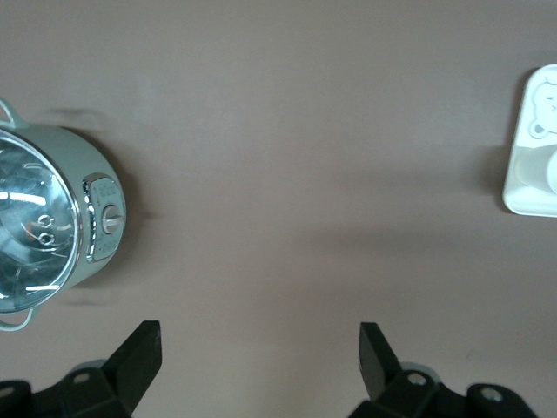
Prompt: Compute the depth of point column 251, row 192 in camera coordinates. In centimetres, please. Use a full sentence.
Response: From the lens, point column 251, row 192 is about 53.4 centimetres away.

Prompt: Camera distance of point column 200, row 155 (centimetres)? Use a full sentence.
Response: The distance between the lens and point column 200, row 155 is 52.5 centimetres.

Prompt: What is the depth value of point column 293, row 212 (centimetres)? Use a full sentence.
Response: From where the picture was taken, point column 293, row 212 is about 53.9 centimetres away.

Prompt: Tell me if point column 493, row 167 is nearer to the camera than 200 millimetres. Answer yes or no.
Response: No.

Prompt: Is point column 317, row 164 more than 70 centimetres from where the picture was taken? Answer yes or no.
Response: No.

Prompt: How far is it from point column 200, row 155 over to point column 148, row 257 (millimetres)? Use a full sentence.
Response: Between point column 200, row 155 and point column 148, row 257, the distance is 192 millimetres.

